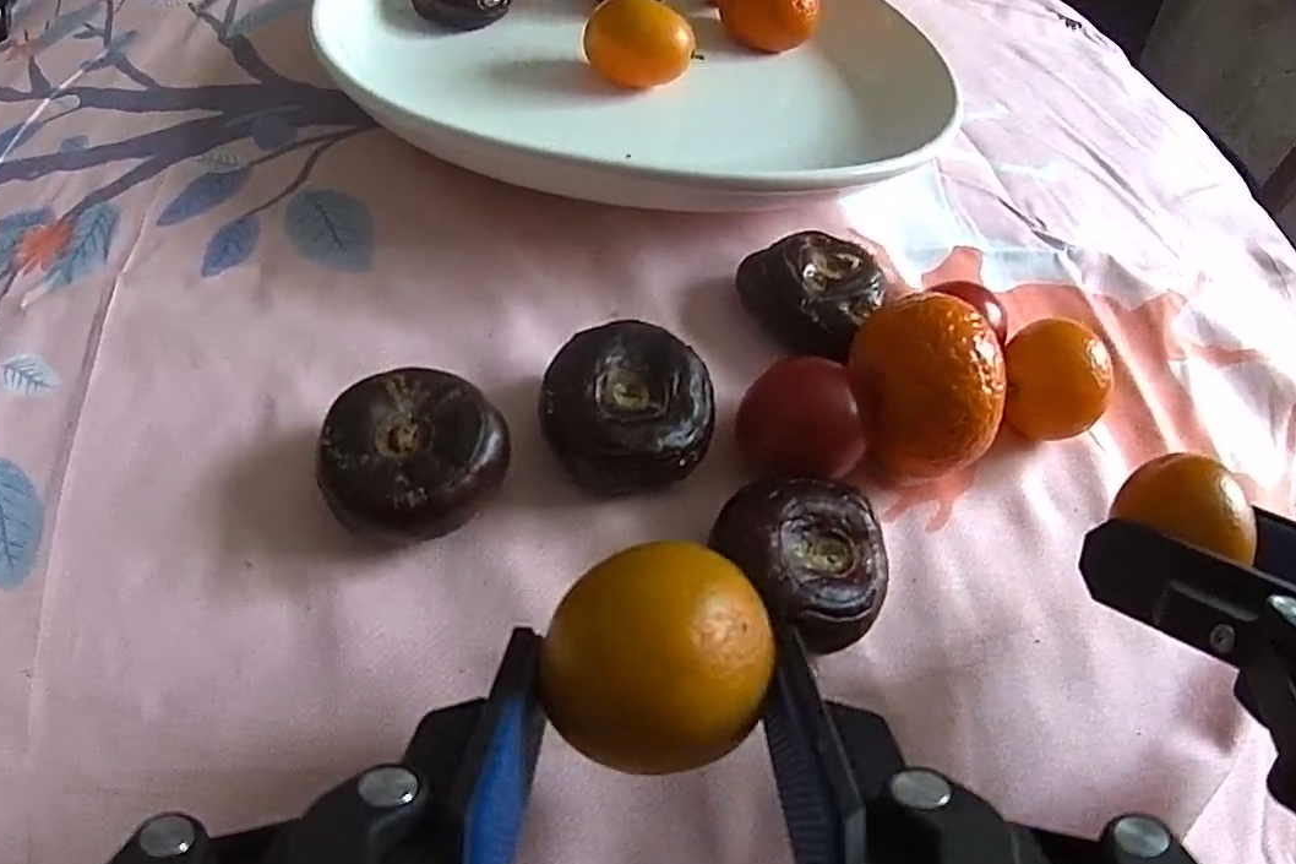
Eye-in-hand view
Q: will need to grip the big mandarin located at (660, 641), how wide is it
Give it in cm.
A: 3.5
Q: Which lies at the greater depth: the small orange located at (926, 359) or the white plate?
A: white plate
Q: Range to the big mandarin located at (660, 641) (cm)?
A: 10.1
